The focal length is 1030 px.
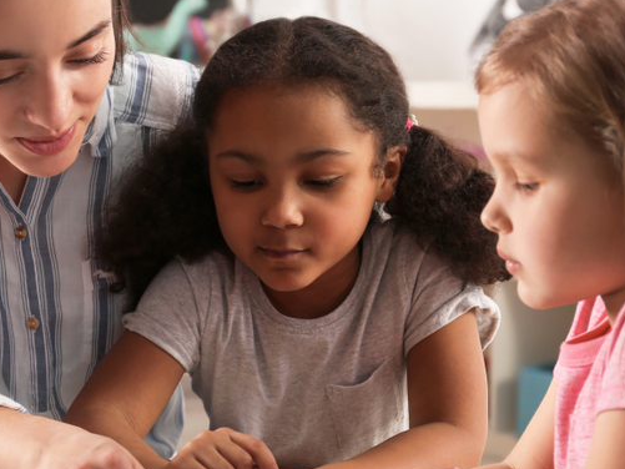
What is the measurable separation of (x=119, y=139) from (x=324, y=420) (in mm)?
377

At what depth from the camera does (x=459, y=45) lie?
3149 mm

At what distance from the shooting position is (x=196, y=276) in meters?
1.03

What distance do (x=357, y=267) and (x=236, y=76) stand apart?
24 cm

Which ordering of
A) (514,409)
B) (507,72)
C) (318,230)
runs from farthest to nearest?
(514,409), (318,230), (507,72)

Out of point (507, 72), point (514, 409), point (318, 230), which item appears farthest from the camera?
point (514, 409)

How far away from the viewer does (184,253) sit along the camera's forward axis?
1053 millimetres

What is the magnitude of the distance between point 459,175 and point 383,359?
200mm

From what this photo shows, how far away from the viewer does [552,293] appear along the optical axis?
688mm

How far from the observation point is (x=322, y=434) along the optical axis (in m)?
1.04

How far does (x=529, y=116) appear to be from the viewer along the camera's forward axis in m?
0.68

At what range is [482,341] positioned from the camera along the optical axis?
105cm

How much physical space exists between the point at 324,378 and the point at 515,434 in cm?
184

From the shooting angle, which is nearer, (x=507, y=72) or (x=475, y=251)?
(x=507, y=72)

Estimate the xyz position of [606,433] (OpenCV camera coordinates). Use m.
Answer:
(0.17, 0.11, 0.60)

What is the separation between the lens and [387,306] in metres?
1.04

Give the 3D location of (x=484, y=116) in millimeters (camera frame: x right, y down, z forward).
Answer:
(116, -80, 718)

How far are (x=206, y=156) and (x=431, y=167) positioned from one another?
0.23 metres

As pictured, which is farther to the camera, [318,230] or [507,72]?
[318,230]

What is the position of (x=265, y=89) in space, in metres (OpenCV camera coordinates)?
(-0.04, -0.13, 0.96)

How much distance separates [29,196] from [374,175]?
358 mm

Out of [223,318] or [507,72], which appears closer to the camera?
[507,72]

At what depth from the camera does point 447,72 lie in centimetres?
321
